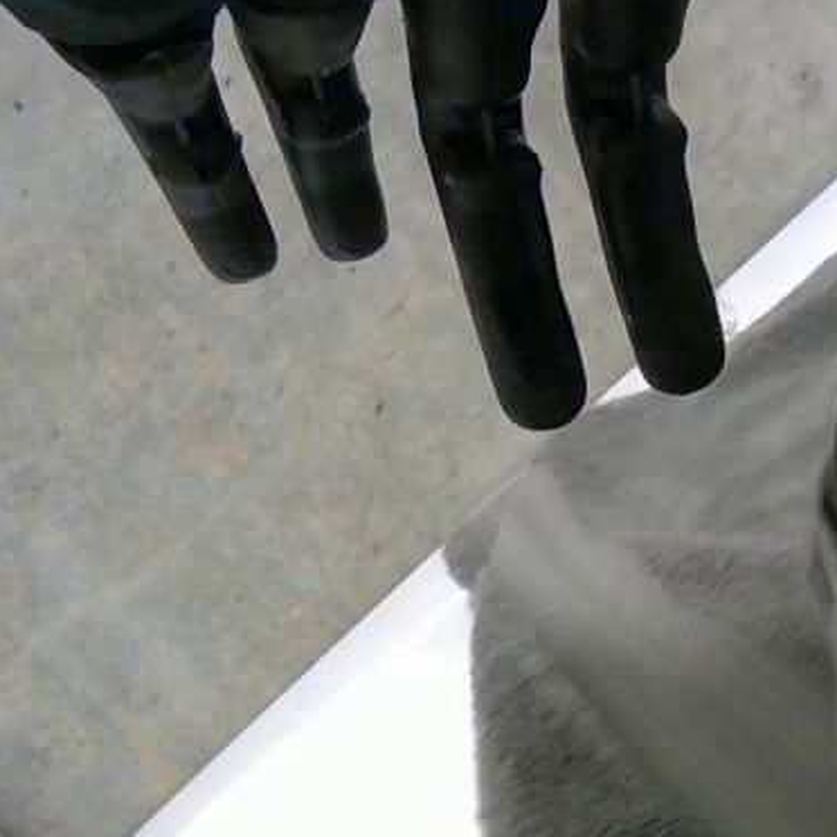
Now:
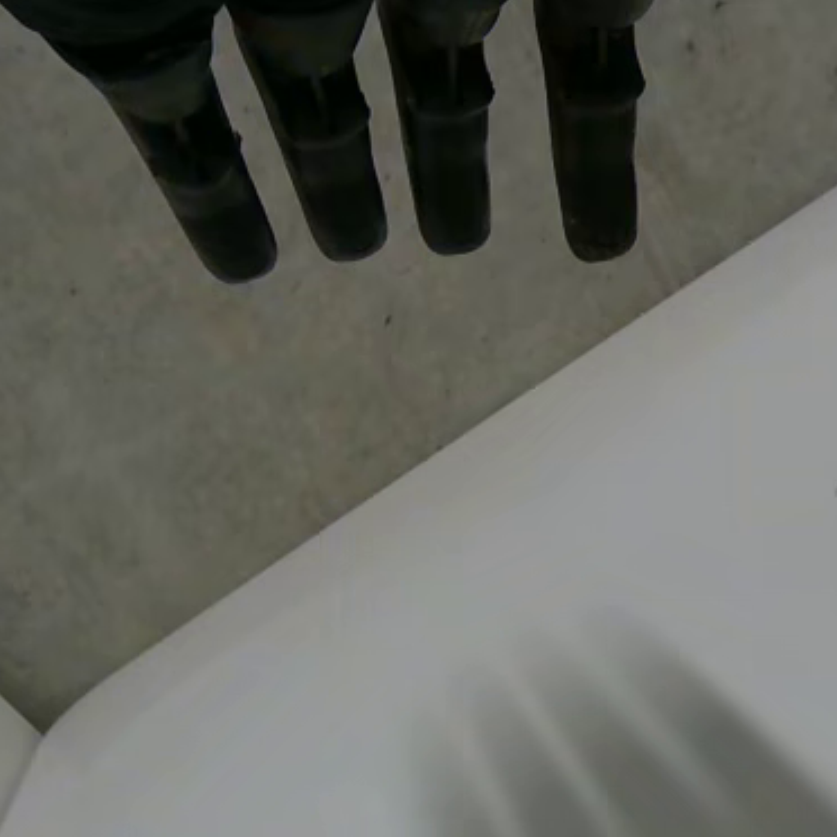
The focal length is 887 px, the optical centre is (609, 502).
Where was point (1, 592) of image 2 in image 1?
[22, 753]
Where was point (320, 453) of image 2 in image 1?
[330, 556]
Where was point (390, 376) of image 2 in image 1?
[390, 466]
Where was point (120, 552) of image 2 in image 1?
[138, 692]
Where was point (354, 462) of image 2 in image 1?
[366, 560]
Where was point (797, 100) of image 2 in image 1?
[765, 112]
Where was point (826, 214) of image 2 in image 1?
[816, 219]
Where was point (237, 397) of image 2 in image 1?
[235, 512]
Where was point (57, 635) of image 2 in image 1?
[85, 790]
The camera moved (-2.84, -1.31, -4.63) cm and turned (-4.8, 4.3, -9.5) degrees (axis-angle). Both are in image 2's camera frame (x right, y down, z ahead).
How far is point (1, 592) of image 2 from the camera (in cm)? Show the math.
Match in image 1: (22, 753)
Lens distortion: small
Corrected for the turn = (22, 753) rotated by (4.8, -4.3, 9.5) degrees = (-98, 577)
Shift in x = -98 − 1 = -99 px
Pixels from centre = -98 − 609 = -707 px
Depth = (focal length × move right − pixels from centre × move ahead) / shift = (887 × (-2.84) − (-707) × (-4.63)) / (-99) = (-2519.08 − 3273.41) / (-99) = -5792.49 / (-99) = 58.5 cm
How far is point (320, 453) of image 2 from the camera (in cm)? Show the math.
Match in image 1: (330, 556)
Lens distortion: small
Corrected for the turn = (330, 556) rotated by (4.8, -4.3, 9.5) degrees = (256, 429)
Shift in x = 256 − 320 = -64 px
Pixels from centre = 256 − 609 = -353 px
Depth = (focal length × move right − pixels from centre × move ahead) / shift = (887 × (-2.84) − (-353) × (-4.63)) / (-64) = (-2519.08 − 1634.39) / (-64) = -4153.47 / (-64) = 64.9 cm
